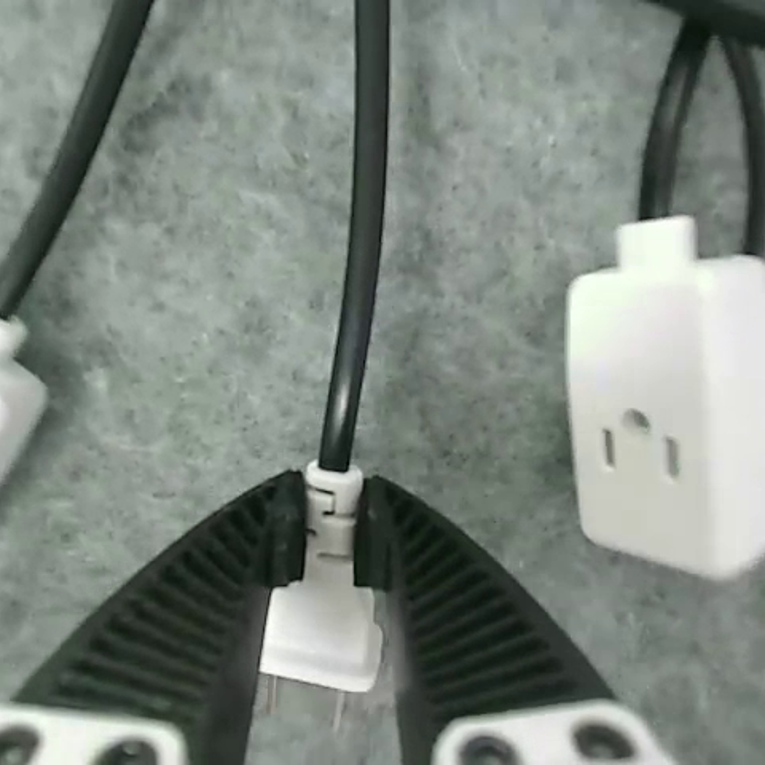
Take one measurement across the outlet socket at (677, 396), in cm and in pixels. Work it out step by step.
Real size ≈ 6.0 cm
Edges: (671, 217), (684, 569)
Size in the image = √((684 − 671)² + (569 − 217)²) = 352 px
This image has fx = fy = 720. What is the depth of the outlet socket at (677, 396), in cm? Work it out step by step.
Distance = focal length × real size / size in the image = 720 × 6.0 / 352 = 12.3 cm
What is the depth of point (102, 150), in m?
0.132
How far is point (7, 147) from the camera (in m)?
0.129
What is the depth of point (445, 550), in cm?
10.8
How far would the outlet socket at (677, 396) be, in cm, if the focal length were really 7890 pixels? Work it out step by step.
Distance = focal length × real size / size in the image = 7890 × 6.0 / 352 = 134.5 cm
